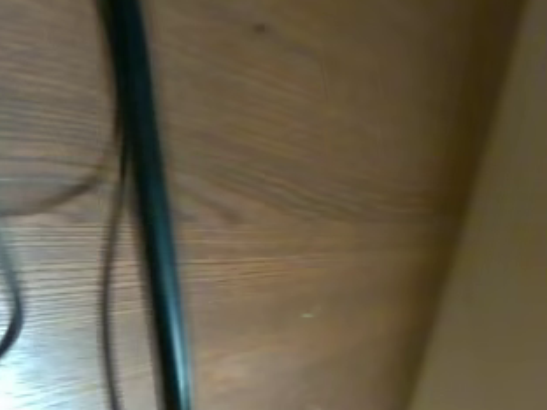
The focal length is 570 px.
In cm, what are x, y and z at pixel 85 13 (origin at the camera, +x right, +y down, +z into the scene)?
(-6.2, -6.3, 18.6)

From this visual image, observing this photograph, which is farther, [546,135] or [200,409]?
[546,135]

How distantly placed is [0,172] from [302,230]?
7.40 inches

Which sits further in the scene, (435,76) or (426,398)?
(426,398)

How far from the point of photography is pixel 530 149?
52.0cm

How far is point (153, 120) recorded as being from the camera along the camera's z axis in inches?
8.68

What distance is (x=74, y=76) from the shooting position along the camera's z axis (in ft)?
0.615

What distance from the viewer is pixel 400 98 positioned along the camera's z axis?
389mm

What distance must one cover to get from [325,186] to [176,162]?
12.4 cm

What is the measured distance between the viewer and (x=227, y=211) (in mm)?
270

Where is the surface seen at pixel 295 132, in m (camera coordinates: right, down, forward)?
(0.010, -0.037, 0.302)

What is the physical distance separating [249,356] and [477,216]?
12.23 inches

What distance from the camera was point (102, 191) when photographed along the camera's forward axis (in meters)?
0.207

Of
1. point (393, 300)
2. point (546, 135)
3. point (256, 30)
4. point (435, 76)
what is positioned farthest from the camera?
point (546, 135)

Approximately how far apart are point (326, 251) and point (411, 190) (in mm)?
114

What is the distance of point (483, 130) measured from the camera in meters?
0.535

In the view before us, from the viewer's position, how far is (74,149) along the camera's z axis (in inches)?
7.61

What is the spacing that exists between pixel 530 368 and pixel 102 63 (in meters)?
0.458

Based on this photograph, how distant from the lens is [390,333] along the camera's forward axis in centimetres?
47.4

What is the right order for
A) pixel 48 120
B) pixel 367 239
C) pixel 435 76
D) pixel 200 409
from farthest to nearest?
pixel 435 76 > pixel 367 239 > pixel 200 409 > pixel 48 120

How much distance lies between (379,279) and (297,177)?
6.06 inches

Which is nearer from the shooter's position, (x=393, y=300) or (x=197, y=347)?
(x=197, y=347)

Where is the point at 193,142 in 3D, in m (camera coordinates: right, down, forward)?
(-0.034, -0.026, 0.242)
